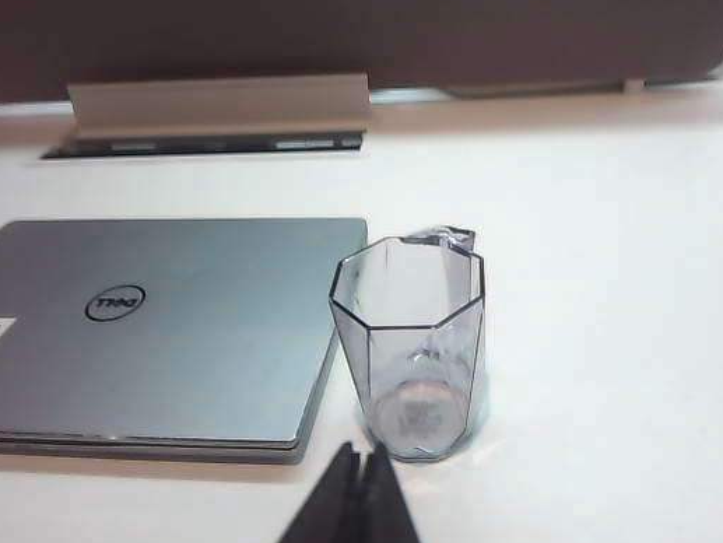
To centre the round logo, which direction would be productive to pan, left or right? left
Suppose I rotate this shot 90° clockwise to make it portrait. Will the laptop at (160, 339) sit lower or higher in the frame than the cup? higher
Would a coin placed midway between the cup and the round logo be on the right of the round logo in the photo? yes
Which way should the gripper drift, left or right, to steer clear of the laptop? right
